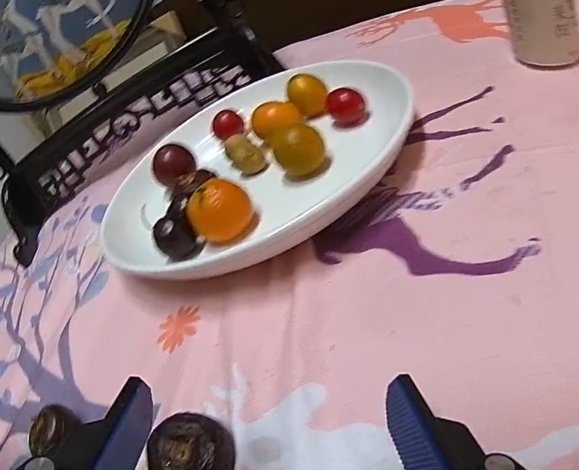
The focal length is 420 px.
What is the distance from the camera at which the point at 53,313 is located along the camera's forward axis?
0.32 m

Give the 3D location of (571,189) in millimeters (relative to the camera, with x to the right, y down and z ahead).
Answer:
(151, -28, 189)

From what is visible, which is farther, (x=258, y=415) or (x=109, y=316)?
(x=109, y=316)

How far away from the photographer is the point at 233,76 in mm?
471

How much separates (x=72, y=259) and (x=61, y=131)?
181 millimetres

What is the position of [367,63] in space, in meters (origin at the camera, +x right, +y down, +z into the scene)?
(0.065, -0.143, 0.325)

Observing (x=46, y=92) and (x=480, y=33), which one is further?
(x=46, y=92)

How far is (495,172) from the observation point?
0.22m

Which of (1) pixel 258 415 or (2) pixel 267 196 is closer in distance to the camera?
(1) pixel 258 415

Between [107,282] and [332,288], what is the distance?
18.8cm

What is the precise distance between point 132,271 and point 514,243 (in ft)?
0.69

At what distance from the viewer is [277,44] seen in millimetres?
1093

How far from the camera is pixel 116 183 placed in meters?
0.46

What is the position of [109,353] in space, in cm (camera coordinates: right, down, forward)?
(-11.8, 7.6, 25.1)

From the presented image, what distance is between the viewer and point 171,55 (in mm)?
433

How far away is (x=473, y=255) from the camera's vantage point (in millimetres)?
191

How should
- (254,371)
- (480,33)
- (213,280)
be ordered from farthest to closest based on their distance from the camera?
(480,33) > (213,280) > (254,371)

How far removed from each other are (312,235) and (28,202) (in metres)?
0.44

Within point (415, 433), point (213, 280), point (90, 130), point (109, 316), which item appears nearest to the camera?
point (415, 433)

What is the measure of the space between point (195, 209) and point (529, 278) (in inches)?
7.50

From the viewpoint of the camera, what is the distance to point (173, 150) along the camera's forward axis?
1.117ft

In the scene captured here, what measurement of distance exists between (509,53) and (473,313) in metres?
0.28

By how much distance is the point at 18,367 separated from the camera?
29.2 centimetres
